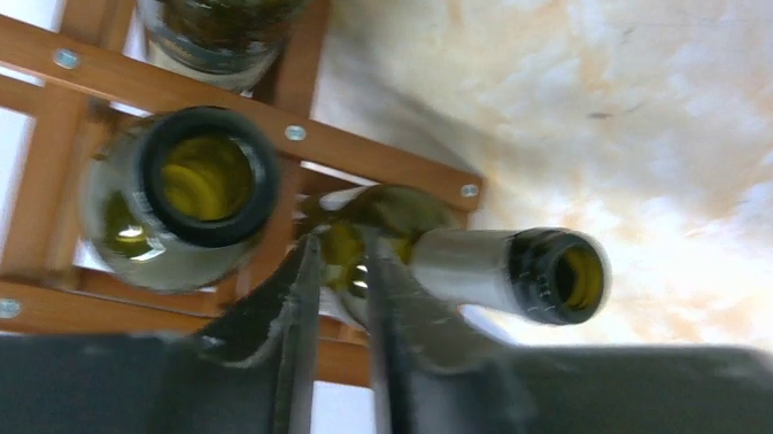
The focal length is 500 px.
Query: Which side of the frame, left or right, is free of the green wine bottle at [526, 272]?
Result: left
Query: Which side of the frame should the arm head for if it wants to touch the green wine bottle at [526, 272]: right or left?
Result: right
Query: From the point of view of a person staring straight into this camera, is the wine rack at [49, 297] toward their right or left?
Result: right
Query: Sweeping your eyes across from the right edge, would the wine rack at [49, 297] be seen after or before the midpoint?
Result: after
